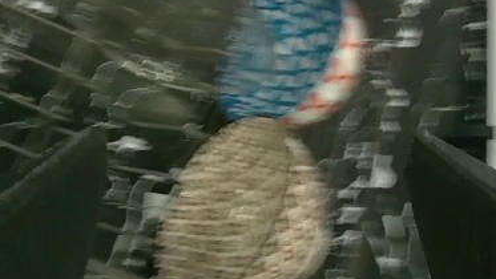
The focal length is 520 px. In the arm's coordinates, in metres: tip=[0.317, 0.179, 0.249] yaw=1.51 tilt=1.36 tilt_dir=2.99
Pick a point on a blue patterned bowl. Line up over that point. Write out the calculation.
Blue patterned bowl: at (282, 43)
Where the gripper would land: (119, 258)
Offset right in the image ≈ 0.081 m
Offset up in the image ≈ 0.132 m
Image right, in the arm's axes = (cos(yaw), sin(yaw)) = (cos(1.51), sin(1.51)) = (0.061, 0.998)
Image up, in the arm's axes = (-sin(yaw), cos(yaw)) = (-0.998, 0.061)
Move = offset right · image right + offset up · image up = 0.081 · (0.061, 0.998) + 0.132 · (-0.998, 0.061) = (-0.127, 0.089) m
New position = tip + move = (0.317, 0.179) + (-0.127, 0.089) = (0.190, 0.268) m
Length of the move = √((-0.127)² + 0.089²) = 0.155 m
Already lined up (within 0.02 m)? 0.155 ≥ 0.02, so no
